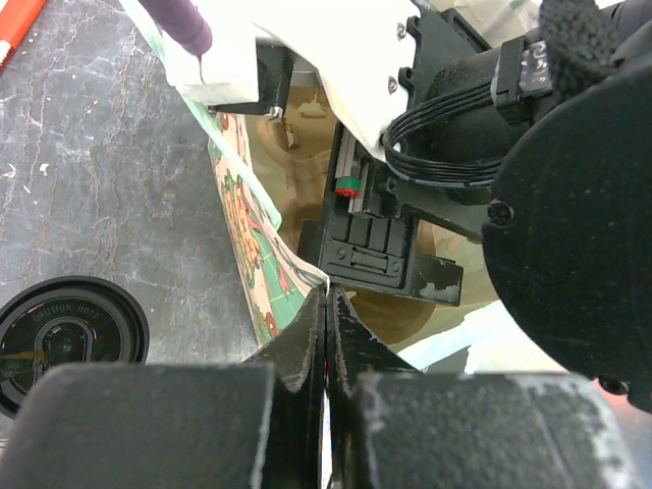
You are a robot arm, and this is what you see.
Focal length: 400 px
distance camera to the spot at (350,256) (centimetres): 14
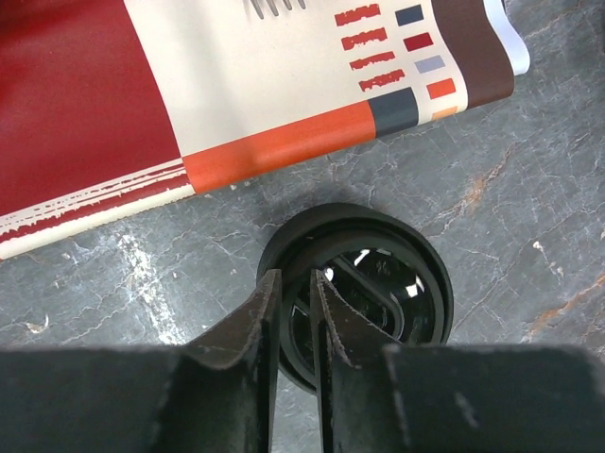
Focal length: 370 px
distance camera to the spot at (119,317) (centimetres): 19
